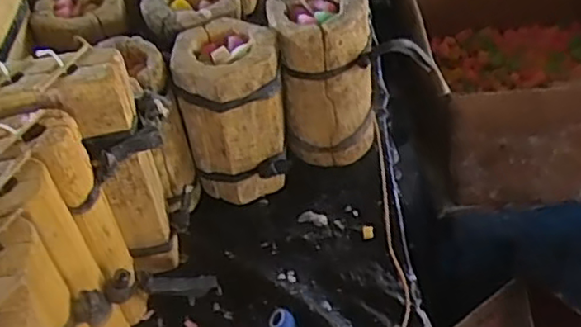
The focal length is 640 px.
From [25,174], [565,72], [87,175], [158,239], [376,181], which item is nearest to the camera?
[25,174]

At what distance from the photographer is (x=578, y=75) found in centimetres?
103.8

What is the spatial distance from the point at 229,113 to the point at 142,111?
83mm

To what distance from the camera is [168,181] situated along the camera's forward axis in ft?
1.924

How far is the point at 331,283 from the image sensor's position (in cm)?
56.1

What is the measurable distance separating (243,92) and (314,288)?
0.179m

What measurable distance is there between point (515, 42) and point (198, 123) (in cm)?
73.8

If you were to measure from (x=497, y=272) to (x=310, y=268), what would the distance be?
547mm

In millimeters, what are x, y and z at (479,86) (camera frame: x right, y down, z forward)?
(321, -131, 1098)

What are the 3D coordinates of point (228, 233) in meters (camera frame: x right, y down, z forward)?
(-0.058, 0.065, 0.602)

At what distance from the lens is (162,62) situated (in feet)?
1.773

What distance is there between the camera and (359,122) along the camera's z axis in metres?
0.632

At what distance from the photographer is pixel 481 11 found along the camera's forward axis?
1099mm

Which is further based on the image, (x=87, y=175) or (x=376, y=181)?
(x=376, y=181)

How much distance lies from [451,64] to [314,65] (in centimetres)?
63.3

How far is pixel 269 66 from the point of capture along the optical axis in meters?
0.544

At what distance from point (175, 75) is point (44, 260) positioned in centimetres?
22.2

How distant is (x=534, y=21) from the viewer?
1.114m

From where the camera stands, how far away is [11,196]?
36.8cm

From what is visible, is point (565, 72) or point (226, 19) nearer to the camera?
point (226, 19)

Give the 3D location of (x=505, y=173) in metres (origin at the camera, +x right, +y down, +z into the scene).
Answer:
(0.273, 0.013, 0.817)

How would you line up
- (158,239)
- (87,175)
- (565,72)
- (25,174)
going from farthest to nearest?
(565,72) → (158,239) → (87,175) → (25,174)

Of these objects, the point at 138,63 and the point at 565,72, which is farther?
the point at 565,72
